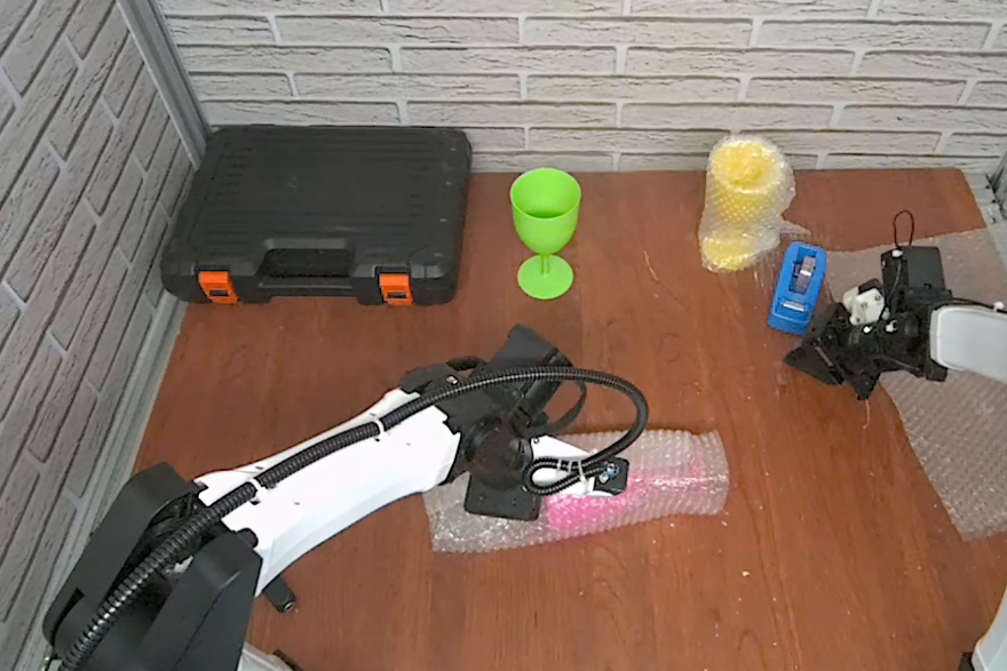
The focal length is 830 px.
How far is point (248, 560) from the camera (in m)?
0.437
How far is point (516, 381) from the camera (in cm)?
68.2
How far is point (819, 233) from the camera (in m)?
1.162
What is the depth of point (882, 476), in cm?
94.0
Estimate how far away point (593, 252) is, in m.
1.139
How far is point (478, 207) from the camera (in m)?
1.201
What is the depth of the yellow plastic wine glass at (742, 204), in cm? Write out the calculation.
True size ~ 17.4 cm
Edges: (738, 268), (746, 141)
Size in the image = sqrt((746 - 738)**2 + (268 - 141)**2) = 127 px
Distance from the camera = focal length * true size / size in the image = 830 * 17.4 / 127 = 113.7 cm
